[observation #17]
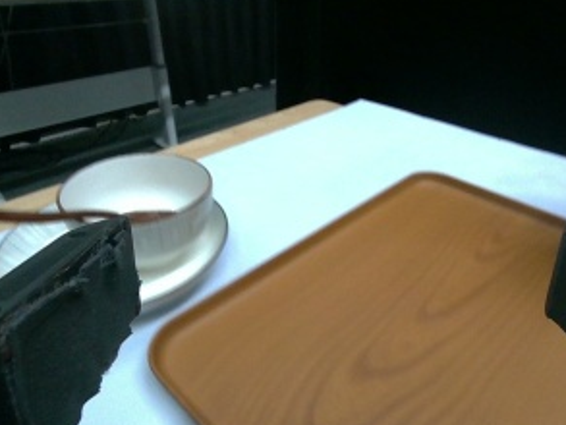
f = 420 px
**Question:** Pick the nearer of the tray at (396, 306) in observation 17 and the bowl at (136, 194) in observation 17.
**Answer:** the tray

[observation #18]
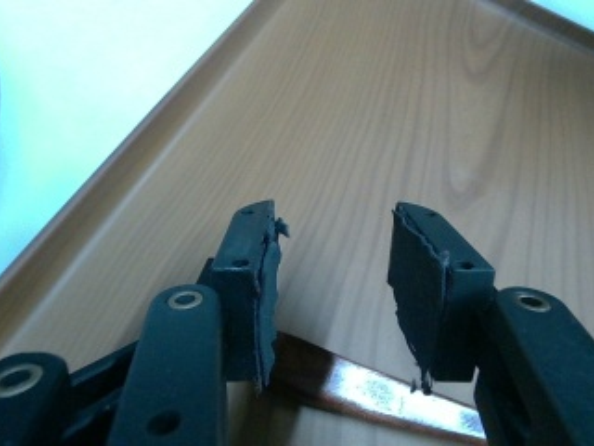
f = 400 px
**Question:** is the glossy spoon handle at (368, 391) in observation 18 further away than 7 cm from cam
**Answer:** yes

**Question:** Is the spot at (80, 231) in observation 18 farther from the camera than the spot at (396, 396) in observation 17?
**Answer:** no

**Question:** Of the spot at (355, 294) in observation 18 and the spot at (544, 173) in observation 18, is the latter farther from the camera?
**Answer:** yes

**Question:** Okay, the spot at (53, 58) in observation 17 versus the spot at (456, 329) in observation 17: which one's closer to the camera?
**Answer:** the spot at (456, 329) in observation 17

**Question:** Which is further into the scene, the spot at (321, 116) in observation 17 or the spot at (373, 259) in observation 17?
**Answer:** the spot at (321, 116) in observation 17

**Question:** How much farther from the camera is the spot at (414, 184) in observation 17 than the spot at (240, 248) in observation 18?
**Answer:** 40.0 cm

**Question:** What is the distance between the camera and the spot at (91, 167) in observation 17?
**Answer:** 35.9 cm

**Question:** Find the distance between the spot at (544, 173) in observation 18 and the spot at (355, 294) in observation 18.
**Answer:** 13.1 cm

